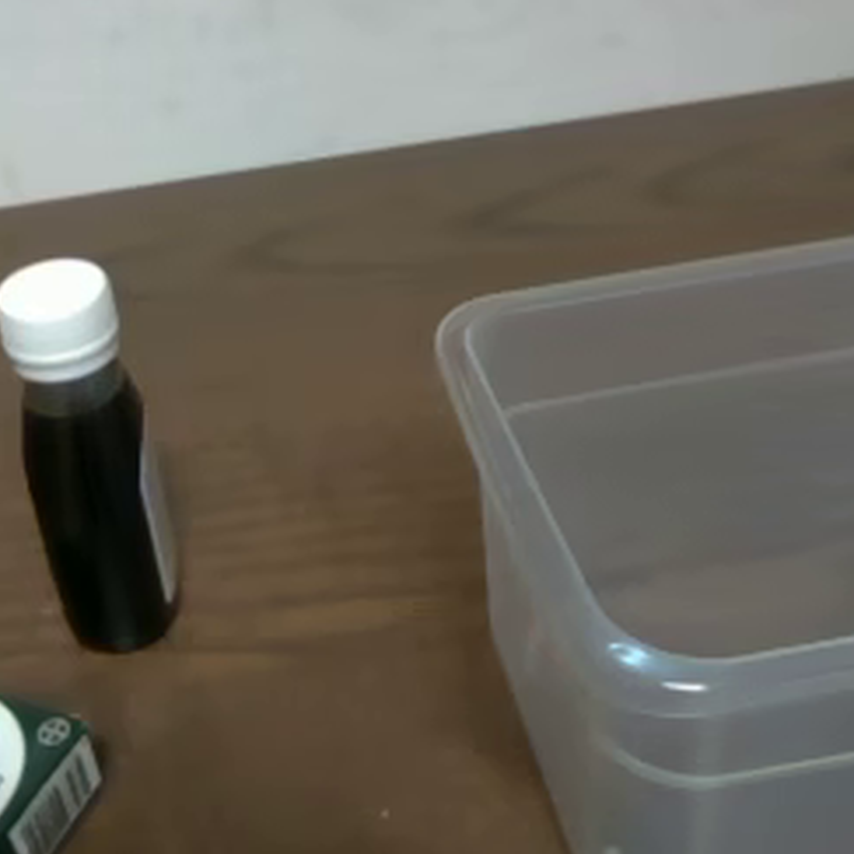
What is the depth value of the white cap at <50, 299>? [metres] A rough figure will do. The depth is 0.30 m.
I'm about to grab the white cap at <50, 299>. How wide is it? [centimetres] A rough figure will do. 3 cm
